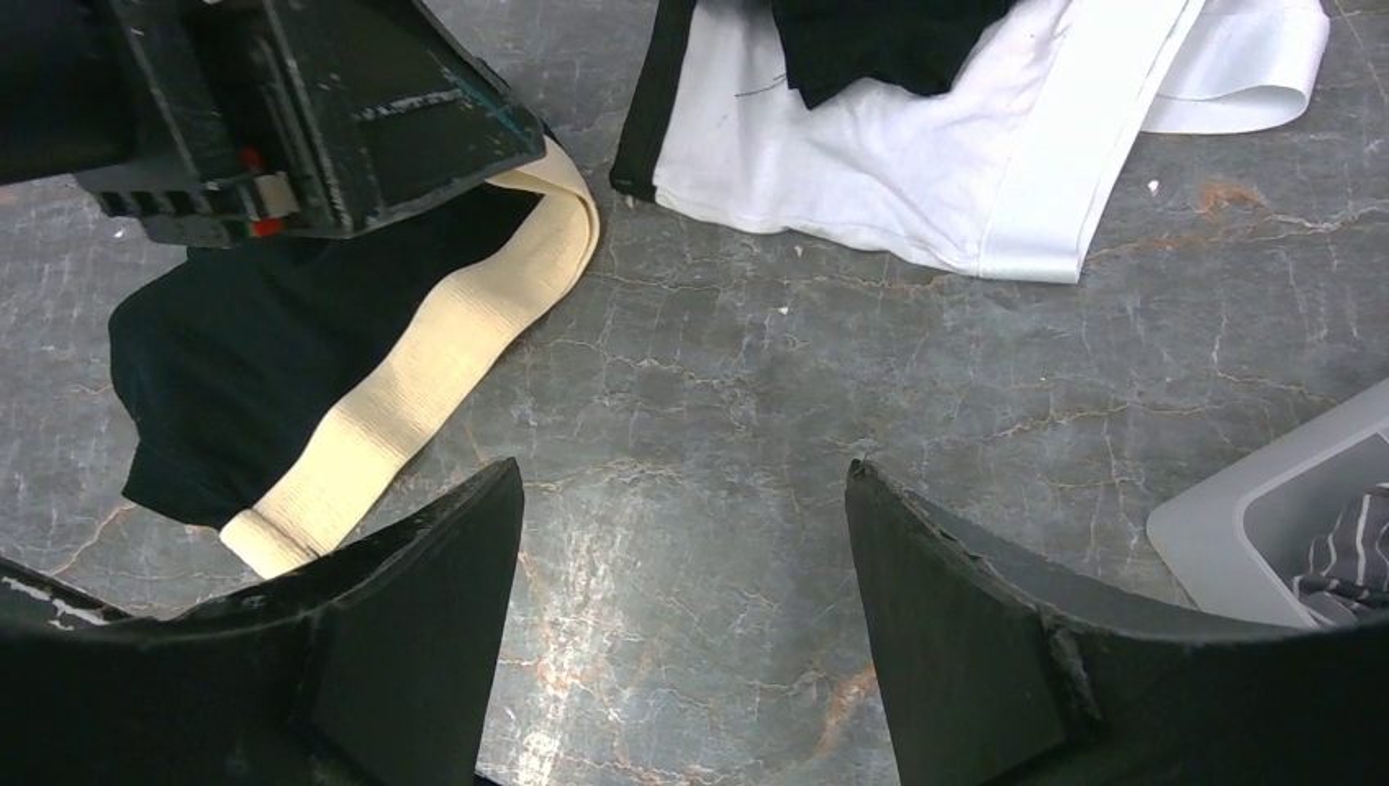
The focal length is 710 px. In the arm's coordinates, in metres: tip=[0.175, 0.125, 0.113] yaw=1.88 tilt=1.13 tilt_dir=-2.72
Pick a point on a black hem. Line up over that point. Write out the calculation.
Black hem: at (657, 82)
Spot straight below the gripper: (757, 509)
Error right in the image: about -0.036 m
Error up in the image: about 0.173 m
Image right, in the arm's axes = (cos(yaw), sin(yaw)) = (cos(1.88), sin(1.88)) = (-0.304, 0.953)
Image up, in the arm's axes = (-sin(yaw), cos(yaw)) = (-0.953, -0.304)
Move = error right * image right + error up * image up = -0.036 * (-0.304, 0.953) + 0.173 * (-0.953, -0.304) = (-0.154, -0.087) m
Target = tip + move = (0.175, 0.125) + (-0.154, -0.087) = (0.021, 0.038) m
Length of the move = sqrt((-0.154)^2 + (-0.087)^2) = 0.177 m
Lined up to begin with (within 0.02 m)? 0.177 >= 0.02, so no
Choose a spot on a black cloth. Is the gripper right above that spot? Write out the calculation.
Black cloth: at (900, 41)
Spot straight below the gripper: (757, 509)
Error right in the image: about 0.058 m
Error up in the image: about 0.163 m
Image right, in the arm's axes = (cos(yaw), sin(yaw)) = (cos(1.88), sin(1.88)) = (-0.304, 0.953)
Image up, in the arm's axes = (-sin(yaw), cos(yaw)) = (-0.953, -0.304)
Move = error right * image right + error up * image up = 0.058 * (-0.304, 0.953) + 0.163 * (-0.953, -0.304) = (-0.173, 0.006) m
Target = tip + move = (0.175, 0.125) + (-0.173, 0.006) = (0.002, 0.131) m
Length of the move = sqrt((-0.173)^2 + 0.006^2) = 0.173 m
Lined up (within 0.02 m)? 0.173 >= 0.02, so no
